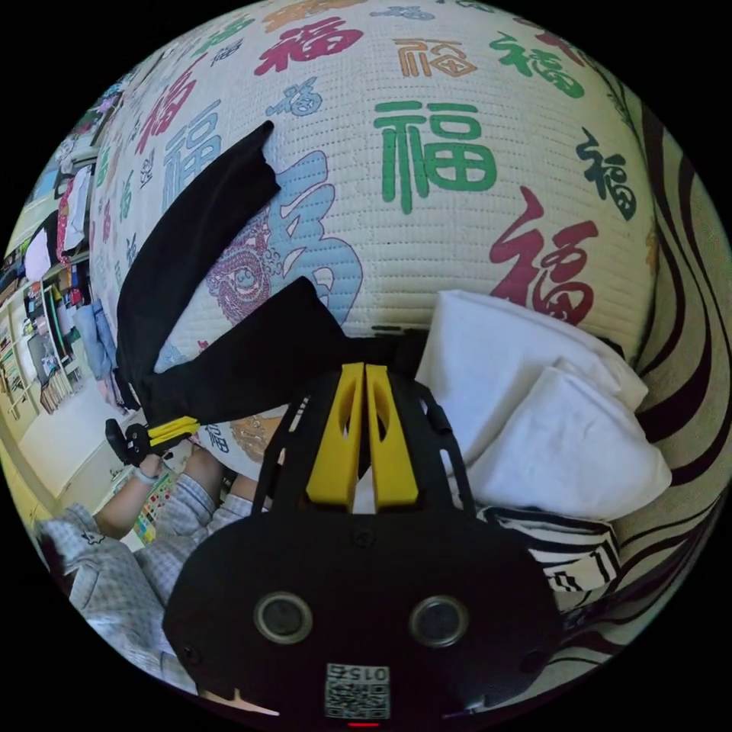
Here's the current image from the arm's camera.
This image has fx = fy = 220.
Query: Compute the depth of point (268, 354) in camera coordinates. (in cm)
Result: ~22.6 centimetres
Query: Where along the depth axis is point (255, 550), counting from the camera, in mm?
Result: ~40 millimetres
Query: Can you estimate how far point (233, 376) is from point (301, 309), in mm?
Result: ~140 millimetres
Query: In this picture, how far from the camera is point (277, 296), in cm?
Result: ~19.5 centimetres
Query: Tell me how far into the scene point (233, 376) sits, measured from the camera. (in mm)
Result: ~252 millimetres
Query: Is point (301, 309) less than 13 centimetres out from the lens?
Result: No
